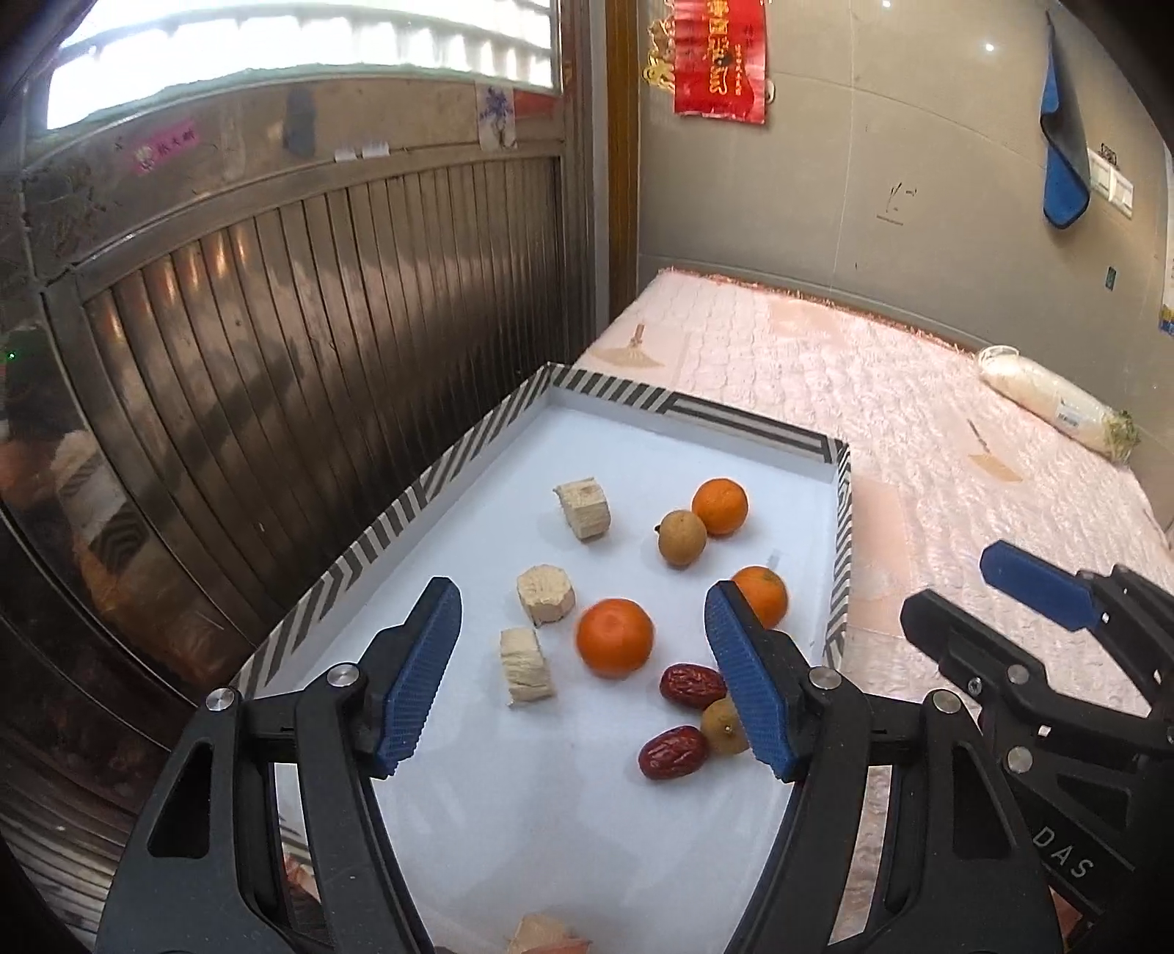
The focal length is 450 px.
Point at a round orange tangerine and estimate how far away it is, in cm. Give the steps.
Location: (615, 637)
Endpoints: (581, 658), (650, 617)
Size in the image = sqrt((650 - 581)**2 + (658 - 617)**2) = 80 px
Real size ~ 3.4 cm
Distance from the camera = focal length * real size / size in the image = 450 * 3.4 / 80 = 19.1 cm
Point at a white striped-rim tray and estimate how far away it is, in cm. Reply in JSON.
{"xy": [756, 430], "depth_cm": 28.5}
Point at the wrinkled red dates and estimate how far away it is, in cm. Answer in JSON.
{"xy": [692, 687], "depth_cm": 16.9}
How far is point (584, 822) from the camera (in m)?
0.138
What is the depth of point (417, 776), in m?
0.149
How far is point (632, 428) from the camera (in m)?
0.324
